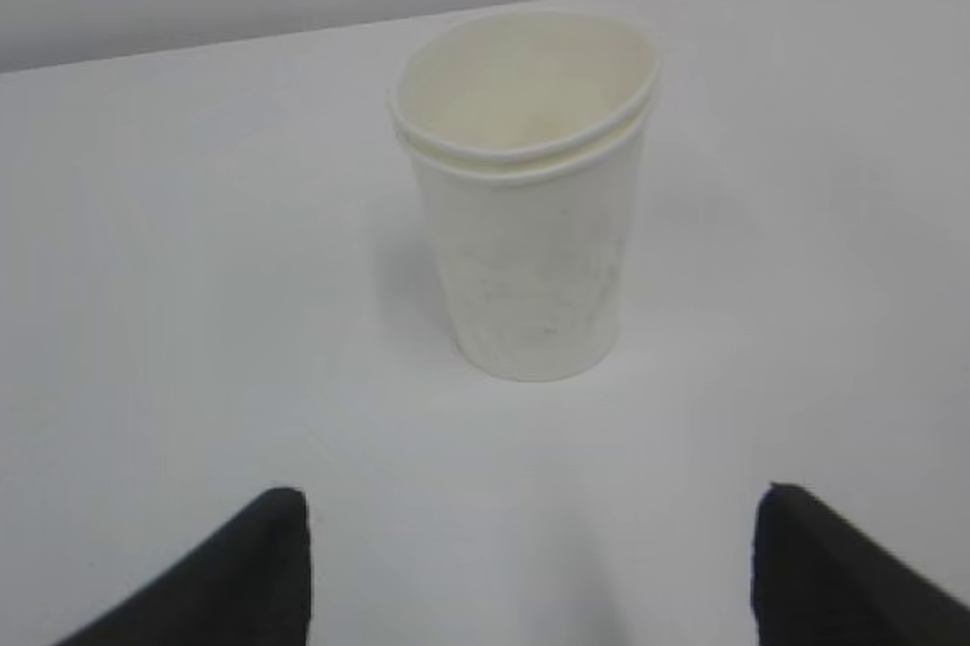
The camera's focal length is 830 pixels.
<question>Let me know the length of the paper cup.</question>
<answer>Somewhere around 4.0 in.</answer>
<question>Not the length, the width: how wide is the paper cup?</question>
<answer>Something like 2.3 in.</answer>
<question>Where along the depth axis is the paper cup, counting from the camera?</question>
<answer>That's 7.6 in.</answer>
